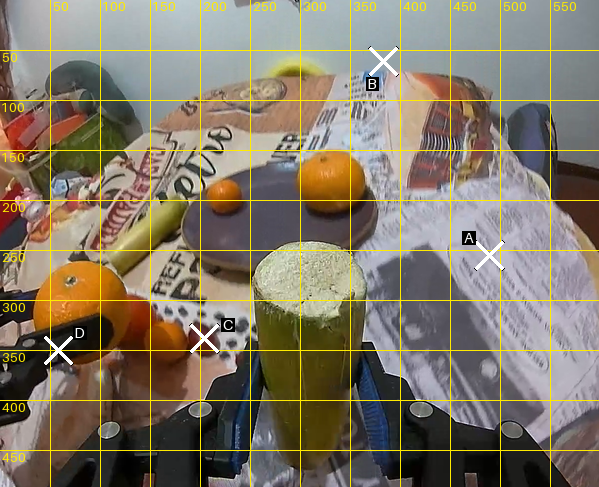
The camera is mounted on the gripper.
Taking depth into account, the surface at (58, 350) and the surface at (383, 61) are 139 centimeters apart.
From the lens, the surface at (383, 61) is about 112 centimeters away.
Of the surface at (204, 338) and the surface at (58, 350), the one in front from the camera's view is the surface at (58, 350).
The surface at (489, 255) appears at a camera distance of 23 centimeters.
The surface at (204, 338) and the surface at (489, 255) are 24 centimeters apart.
